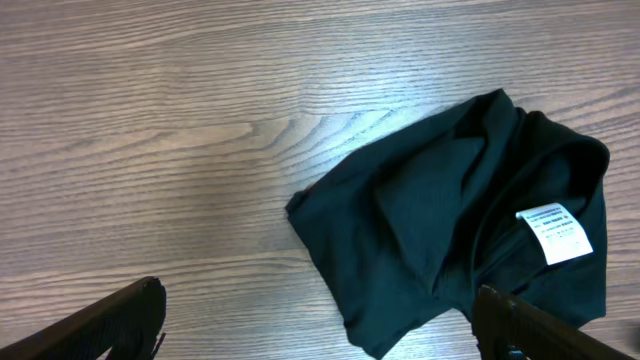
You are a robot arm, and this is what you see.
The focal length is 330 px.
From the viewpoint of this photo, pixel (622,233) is 32.0 cm away.
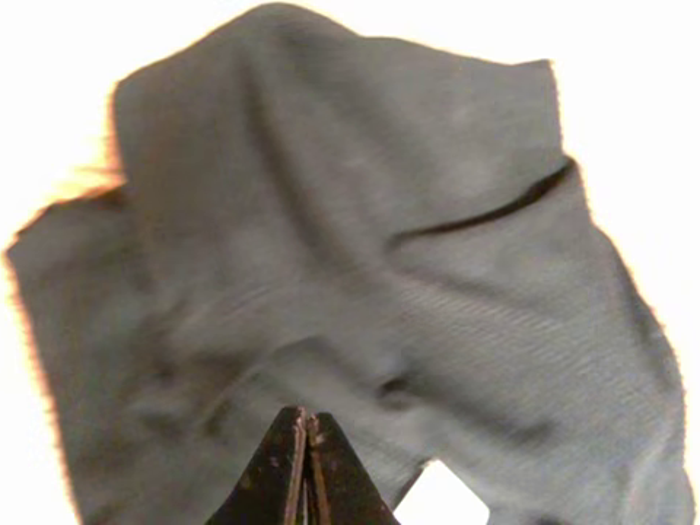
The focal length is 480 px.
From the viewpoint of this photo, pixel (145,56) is 17.5 cm away.
